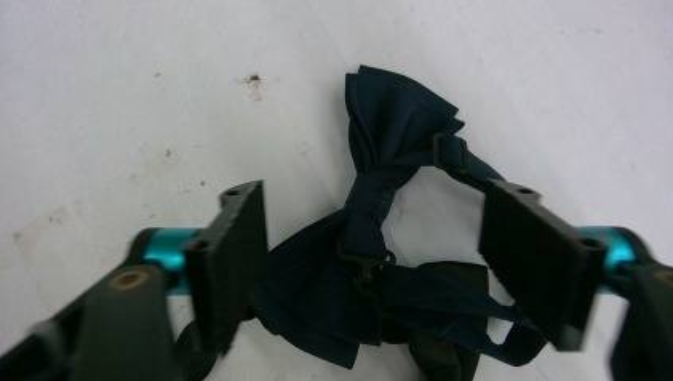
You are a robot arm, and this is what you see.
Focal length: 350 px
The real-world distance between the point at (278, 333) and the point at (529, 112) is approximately 144 millimeters.
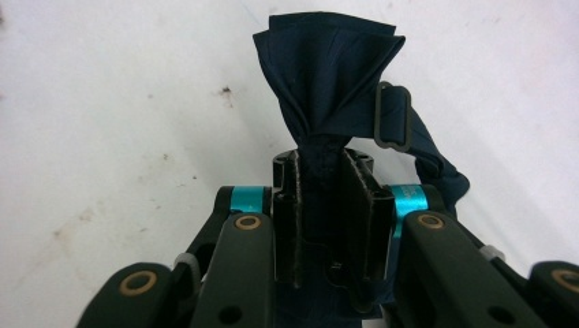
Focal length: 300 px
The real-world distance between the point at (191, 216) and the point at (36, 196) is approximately 89 millimeters.
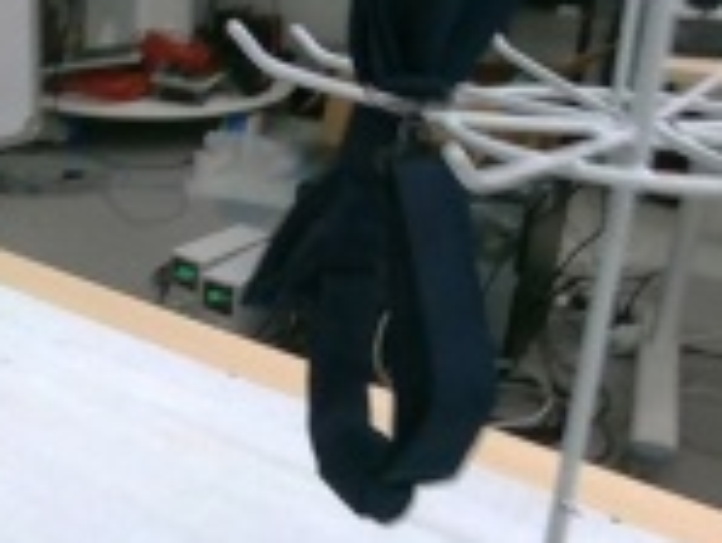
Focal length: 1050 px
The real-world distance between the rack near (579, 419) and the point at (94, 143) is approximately 2875 millimeters.
